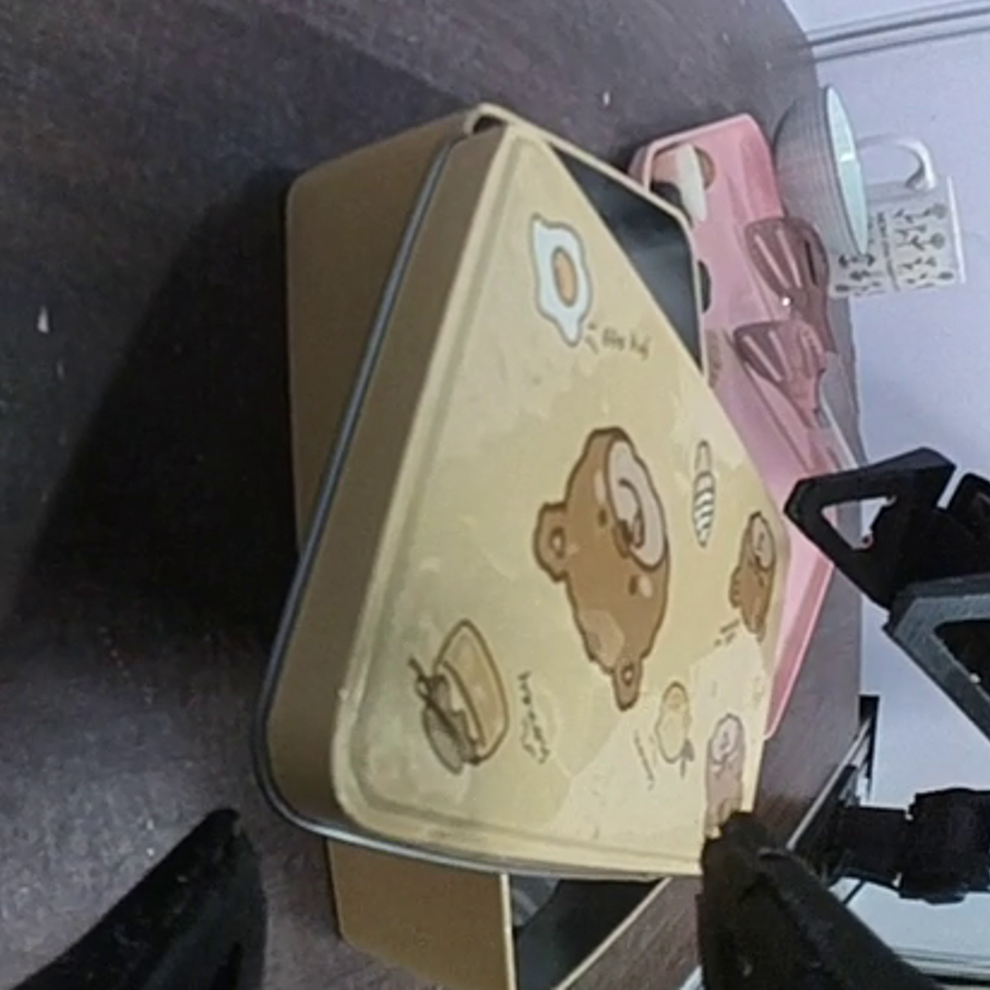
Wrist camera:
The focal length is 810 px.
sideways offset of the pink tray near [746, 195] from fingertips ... Right by 0.156 metres.
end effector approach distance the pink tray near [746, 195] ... 0.408 metres.
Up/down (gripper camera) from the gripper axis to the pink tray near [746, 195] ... Up.
